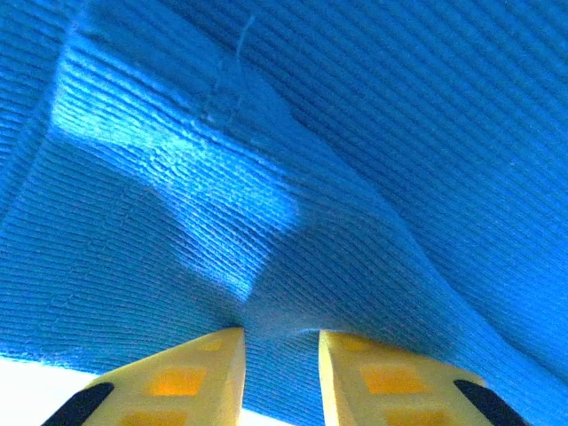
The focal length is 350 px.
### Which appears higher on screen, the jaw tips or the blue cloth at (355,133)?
The blue cloth at (355,133) is higher in the frame.

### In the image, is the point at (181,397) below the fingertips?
Yes.

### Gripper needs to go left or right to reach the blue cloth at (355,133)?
It's right for the blue cloth at (355,133).

